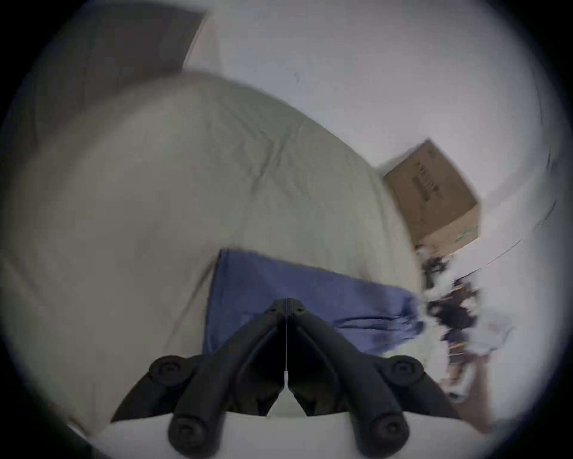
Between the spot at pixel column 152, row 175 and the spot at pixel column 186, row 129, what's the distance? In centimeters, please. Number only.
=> 16
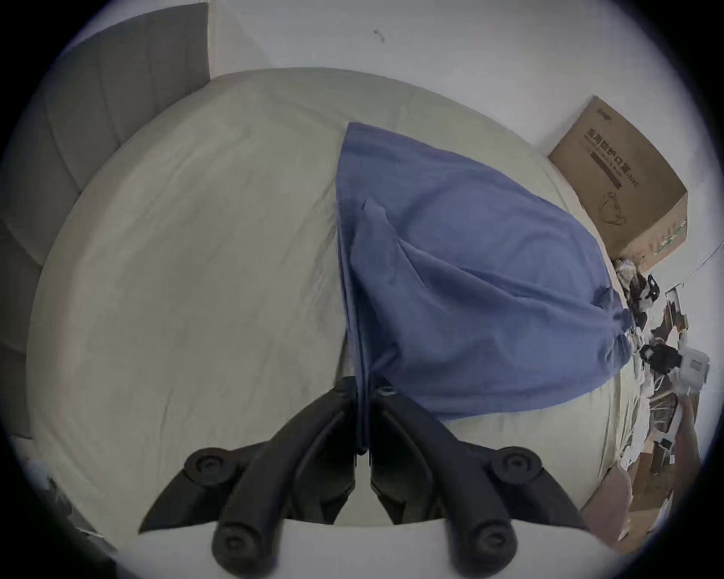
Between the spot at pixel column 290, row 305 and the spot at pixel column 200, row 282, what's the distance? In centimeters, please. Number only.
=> 7
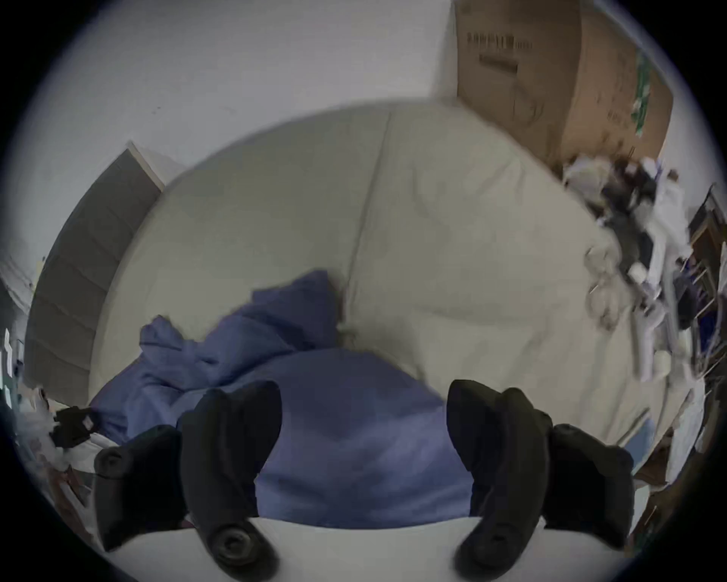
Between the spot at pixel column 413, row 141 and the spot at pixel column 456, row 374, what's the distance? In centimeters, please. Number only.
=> 44
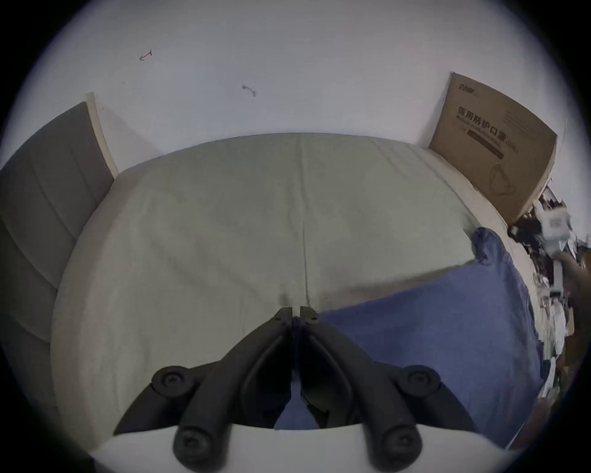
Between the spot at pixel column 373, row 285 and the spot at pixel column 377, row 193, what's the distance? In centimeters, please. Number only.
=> 21
